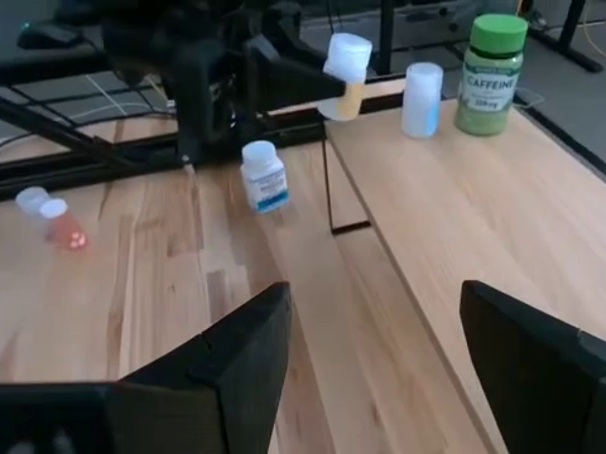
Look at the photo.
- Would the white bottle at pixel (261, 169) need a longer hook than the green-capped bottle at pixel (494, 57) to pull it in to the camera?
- yes
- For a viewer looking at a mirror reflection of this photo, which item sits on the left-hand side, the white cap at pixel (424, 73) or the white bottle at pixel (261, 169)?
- the white cap
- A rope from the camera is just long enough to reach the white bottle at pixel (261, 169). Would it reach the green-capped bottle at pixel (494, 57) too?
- yes
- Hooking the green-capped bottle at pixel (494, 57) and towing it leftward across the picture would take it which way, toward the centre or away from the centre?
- toward the centre
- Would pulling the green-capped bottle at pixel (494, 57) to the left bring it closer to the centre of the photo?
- yes
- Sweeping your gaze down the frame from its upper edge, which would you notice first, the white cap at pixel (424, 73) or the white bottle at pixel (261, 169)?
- the white cap
